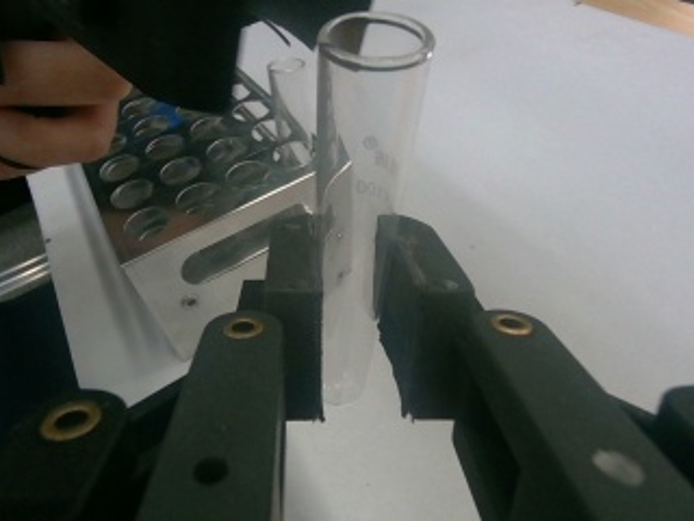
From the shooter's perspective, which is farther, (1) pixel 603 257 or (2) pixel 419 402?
(1) pixel 603 257

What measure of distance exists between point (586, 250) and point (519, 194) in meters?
0.052

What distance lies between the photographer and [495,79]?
0.372 meters

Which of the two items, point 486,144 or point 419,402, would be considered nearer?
point 419,402

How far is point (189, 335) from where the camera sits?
21.6cm

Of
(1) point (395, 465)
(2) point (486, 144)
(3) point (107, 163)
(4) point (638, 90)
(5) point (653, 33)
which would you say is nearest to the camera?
(1) point (395, 465)

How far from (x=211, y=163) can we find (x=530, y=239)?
0.172m

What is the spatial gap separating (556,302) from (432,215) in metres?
0.082

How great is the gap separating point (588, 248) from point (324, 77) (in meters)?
0.226

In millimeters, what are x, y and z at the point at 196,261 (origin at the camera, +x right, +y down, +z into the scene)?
(-66, 0, 203)

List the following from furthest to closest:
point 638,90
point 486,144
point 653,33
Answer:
point 653,33 > point 638,90 > point 486,144

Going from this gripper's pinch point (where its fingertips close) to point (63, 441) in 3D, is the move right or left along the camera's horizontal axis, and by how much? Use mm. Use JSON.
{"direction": "left", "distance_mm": 34}

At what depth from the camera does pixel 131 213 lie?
0.190 metres

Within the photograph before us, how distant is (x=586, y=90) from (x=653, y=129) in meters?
0.058

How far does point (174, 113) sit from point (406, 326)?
20.3 centimetres

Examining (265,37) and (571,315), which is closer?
(571,315)

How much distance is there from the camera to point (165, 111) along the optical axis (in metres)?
0.240

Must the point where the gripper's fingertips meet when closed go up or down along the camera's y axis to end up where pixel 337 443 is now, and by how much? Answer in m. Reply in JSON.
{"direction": "down", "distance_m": 0.070}

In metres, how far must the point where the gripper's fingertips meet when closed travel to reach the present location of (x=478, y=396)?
0.044

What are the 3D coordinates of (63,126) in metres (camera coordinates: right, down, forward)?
(-0.092, -0.044, 0.147)

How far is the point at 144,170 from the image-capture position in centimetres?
20.9

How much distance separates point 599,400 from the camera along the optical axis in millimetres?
60

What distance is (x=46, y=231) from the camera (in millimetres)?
297

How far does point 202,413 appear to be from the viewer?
2.15 inches

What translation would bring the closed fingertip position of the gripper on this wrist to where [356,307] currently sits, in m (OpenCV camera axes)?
(0.001, 0.003, -0.017)

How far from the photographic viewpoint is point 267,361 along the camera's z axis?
2.53 inches

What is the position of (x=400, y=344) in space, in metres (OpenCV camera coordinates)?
(0.009, 0.015, 0.087)
